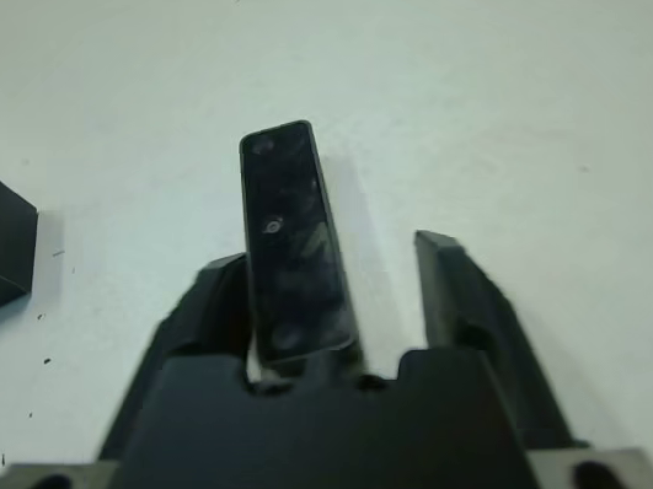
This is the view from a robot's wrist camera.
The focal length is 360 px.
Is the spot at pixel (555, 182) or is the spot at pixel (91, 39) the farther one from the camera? The spot at pixel (91, 39) is the farther one.
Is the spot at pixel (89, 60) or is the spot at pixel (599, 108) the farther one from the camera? The spot at pixel (89, 60) is the farther one.
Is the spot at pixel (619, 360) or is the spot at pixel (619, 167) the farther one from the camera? The spot at pixel (619, 167) is the farther one.
